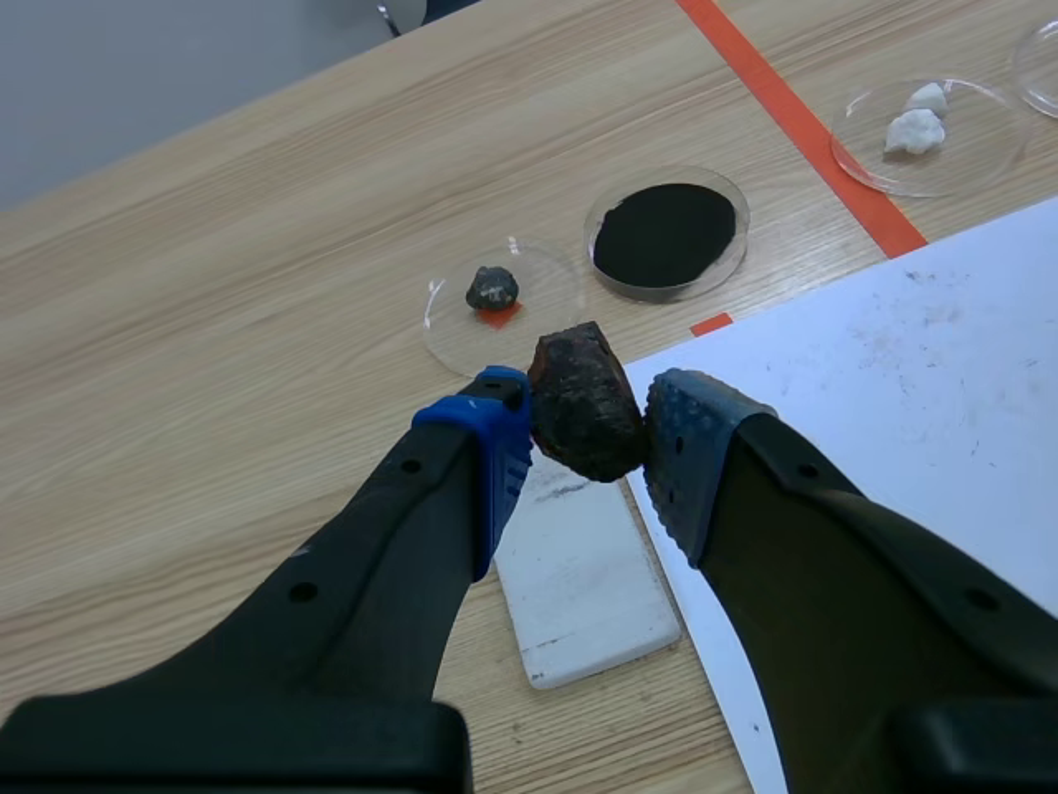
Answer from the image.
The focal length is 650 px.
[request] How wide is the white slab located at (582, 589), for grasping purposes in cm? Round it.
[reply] 6 centimetres
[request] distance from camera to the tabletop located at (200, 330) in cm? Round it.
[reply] 42 centimetres
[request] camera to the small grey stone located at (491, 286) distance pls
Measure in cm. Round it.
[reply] 35 centimetres
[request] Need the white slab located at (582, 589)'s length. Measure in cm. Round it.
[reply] 9 centimetres
